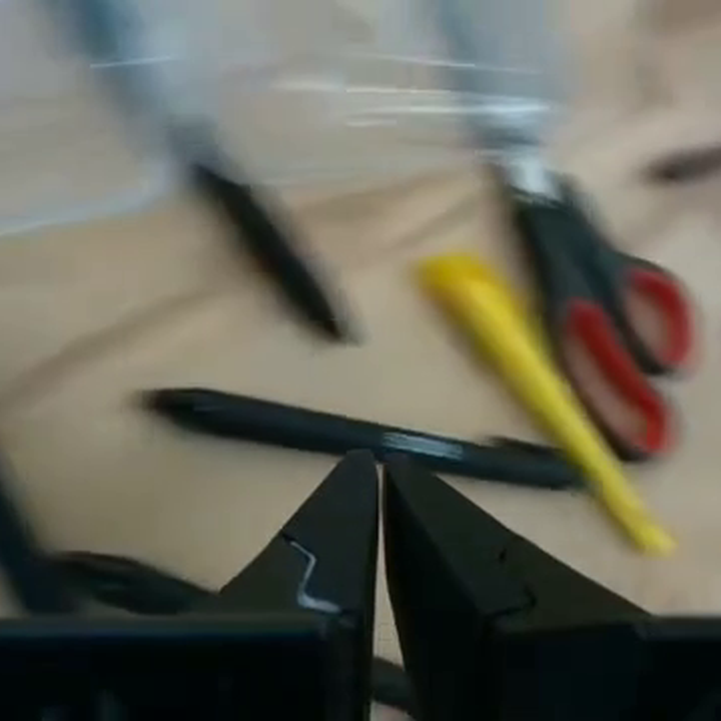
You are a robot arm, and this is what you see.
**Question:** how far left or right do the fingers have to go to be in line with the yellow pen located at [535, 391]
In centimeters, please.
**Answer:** 6.7 cm to the right, approximately.

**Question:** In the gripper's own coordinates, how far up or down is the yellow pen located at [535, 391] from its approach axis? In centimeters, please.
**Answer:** It's 3.3 cm down.

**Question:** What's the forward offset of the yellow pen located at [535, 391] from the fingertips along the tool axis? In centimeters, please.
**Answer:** 12.1 cm more.

